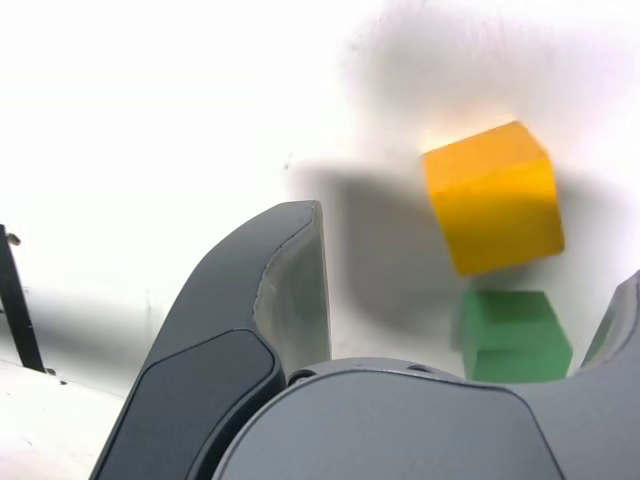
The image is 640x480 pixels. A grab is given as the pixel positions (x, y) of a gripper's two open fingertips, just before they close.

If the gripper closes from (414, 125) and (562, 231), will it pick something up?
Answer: Yes

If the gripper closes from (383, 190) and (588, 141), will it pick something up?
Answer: Yes

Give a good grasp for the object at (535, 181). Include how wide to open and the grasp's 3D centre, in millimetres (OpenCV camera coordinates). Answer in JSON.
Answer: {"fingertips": [[412, 211], [566, 163]], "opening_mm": 63, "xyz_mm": [71, -22, 166]}

